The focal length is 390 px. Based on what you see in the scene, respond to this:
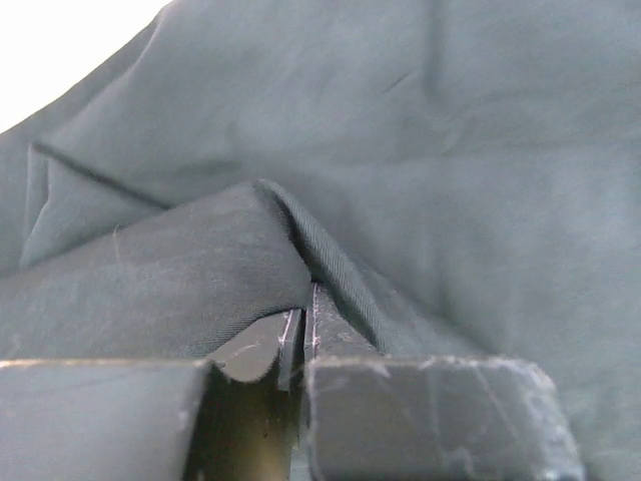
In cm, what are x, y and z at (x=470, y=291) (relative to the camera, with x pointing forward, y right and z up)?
(18.7, 7.0, -2.1)

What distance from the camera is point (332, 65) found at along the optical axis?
0.17 metres

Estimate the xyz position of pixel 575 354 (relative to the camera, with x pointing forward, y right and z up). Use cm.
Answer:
(19.5, 12.6, -5.4)

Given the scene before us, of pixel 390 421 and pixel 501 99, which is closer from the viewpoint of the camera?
pixel 390 421

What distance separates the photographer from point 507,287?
189 mm

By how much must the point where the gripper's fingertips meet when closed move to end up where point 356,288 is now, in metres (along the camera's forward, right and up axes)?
(0.014, 0.019, -0.001)

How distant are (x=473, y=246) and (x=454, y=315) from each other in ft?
0.11

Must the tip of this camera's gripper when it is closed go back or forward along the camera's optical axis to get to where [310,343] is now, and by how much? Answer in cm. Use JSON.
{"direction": "back", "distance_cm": 6.1}

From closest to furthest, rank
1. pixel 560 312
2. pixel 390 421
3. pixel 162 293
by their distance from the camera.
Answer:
1. pixel 390 421
2. pixel 162 293
3. pixel 560 312

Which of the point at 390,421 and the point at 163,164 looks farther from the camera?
the point at 163,164

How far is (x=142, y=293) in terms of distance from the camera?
0.16 metres

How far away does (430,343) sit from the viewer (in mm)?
175

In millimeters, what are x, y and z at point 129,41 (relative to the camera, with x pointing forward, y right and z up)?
(177, -88, 93)

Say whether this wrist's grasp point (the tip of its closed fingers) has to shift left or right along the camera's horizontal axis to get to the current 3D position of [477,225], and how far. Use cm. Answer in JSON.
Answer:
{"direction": "right", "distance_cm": 7.8}

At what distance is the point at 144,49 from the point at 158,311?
0.385 feet

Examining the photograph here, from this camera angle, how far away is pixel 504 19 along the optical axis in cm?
16.9

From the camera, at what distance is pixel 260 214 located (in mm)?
162

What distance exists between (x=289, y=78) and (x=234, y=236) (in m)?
0.08

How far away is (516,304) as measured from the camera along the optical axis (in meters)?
0.19

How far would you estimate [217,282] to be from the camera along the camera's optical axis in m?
0.15

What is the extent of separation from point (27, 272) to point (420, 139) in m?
0.19

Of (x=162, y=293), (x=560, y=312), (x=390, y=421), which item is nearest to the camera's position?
(x=390, y=421)

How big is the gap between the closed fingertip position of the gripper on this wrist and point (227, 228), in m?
0.04

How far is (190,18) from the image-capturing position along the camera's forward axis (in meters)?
0.17

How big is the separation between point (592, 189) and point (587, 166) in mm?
11

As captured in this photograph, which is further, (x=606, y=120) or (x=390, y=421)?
(x=606, y=120)

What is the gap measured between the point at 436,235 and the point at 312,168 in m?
0.07
